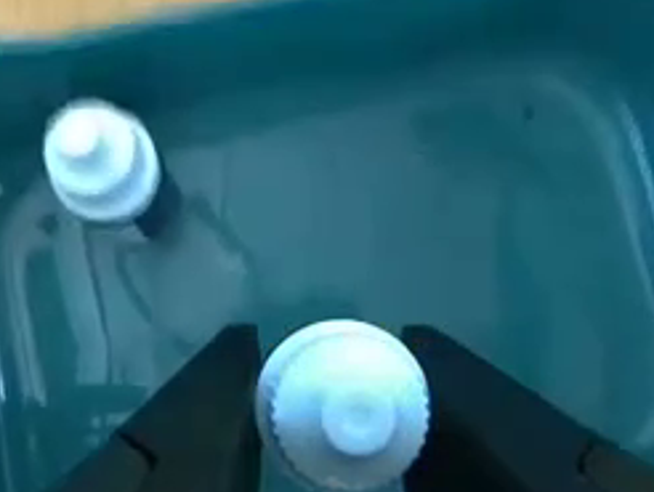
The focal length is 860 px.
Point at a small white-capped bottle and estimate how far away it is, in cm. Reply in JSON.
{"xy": [338, 394], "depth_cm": 8.1}
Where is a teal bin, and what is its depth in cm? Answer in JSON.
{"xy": [463, 136], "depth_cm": 17.1}
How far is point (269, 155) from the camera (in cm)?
17.2
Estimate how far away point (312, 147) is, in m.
0.172
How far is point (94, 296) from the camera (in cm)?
16.8
